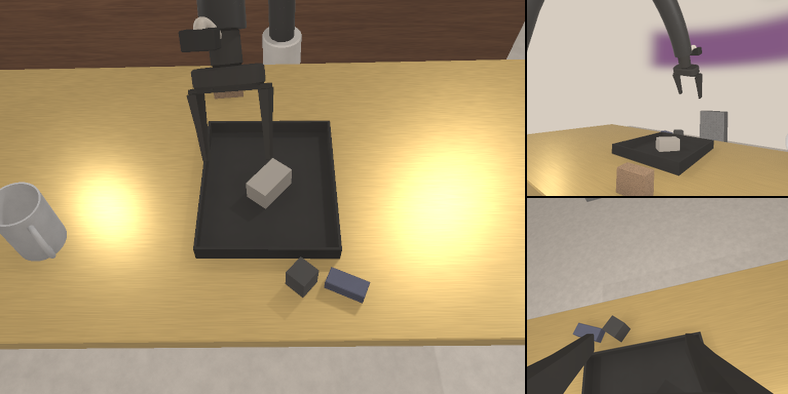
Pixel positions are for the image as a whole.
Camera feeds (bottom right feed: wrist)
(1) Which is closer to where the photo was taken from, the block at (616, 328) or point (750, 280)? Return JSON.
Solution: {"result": "block at (616, 328)"}
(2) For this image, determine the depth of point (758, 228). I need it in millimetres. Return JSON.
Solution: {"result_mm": 1633}
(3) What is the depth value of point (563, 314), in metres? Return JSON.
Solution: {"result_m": 0.407}
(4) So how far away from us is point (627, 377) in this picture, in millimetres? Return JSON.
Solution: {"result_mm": 306}
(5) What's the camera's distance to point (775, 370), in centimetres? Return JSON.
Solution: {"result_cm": 27.6}
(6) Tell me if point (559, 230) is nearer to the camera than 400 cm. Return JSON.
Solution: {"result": true}
